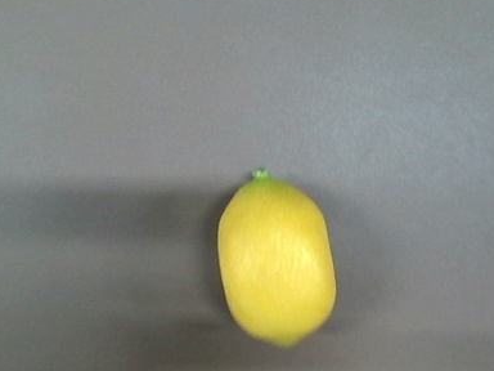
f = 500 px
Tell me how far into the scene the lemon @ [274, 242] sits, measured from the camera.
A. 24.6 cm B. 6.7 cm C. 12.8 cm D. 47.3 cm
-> A
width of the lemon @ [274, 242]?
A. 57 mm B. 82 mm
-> A
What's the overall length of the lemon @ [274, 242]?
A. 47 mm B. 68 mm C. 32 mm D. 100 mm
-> D
